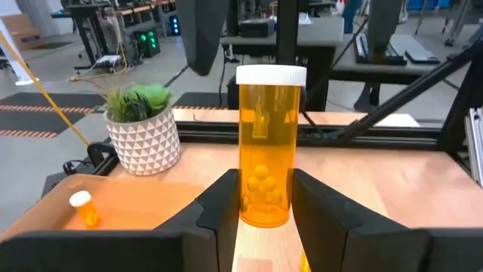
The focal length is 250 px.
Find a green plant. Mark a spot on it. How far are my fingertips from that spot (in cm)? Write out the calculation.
Where the fingertips would meet: pixel (265, 181), depth ≈ 11.0 cm
Green plant: pixel (136, 104), depth ≈ 44.2 cm
Forward = object depth - fingertip depth = 44.2 - 11.0 = 33.2 cm
Right of the fingertips ≈ -20.3 cm
Down from the fingertips ≈ -8.0 cm
Straight-line distance = sqrt(forward^2 + right^2 + down^2) = sqrt(33.2^2 + (-20.3)^2 + (-8.0)^2) = 39.7 cm
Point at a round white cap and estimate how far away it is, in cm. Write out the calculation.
Pixel: (264, 74)
Edges: (236, 73), (305, 76)
Span in the image = sqrt((305 - 236)^2 + (76 - 73)^2) = 69 px
Physical span ≈ 2.5 cm
Depth = focal length * physical span / span in the image = 250 * 2.5 / 69 = 9.1 cm
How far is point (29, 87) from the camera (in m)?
3.46
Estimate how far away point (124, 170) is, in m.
0.52
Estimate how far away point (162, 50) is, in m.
4.84
